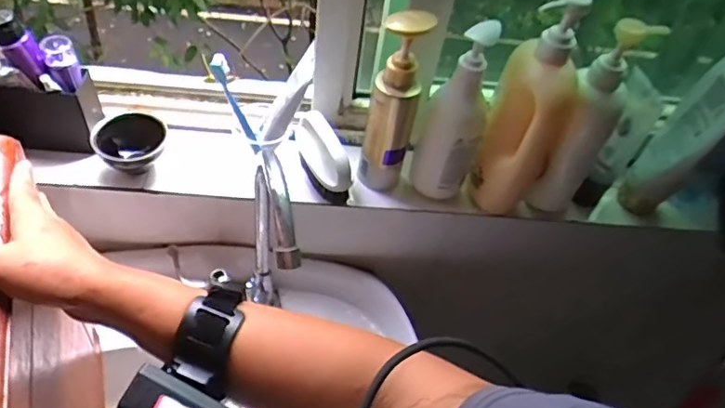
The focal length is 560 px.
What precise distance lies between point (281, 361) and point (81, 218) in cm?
55.2

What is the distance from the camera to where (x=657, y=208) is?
752 mm

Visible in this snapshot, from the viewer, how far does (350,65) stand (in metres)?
0.695

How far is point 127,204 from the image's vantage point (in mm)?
759

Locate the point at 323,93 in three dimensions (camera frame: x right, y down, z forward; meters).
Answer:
(-0.050, -0.141, 0.713)

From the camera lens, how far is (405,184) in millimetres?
738

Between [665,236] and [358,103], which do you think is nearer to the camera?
[358,103]

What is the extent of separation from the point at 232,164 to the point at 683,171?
56.1 centimetres

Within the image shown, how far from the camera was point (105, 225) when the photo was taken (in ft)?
2.481

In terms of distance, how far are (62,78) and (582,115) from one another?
585 mm

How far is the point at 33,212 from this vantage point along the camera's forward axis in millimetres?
382

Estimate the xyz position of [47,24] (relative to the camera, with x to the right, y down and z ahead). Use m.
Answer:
(-1.302, -0.742, 2.258)

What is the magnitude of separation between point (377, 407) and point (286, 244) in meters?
0.197

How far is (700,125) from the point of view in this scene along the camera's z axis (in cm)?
66.3

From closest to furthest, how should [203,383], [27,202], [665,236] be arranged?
[203,383] < [27,202] < [665,236]

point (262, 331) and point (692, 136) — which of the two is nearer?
point (262, 331)

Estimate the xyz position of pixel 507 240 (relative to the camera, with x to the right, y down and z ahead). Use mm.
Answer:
(294, 74, 1144)

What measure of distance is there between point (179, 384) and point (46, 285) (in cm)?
10.7

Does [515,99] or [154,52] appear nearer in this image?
[515,99]

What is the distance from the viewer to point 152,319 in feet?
1.143

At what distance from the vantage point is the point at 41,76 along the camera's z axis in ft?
2.020

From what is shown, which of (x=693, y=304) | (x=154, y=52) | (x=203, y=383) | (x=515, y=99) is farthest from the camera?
(x=154, y=52)

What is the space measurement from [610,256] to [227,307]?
32.59 inches
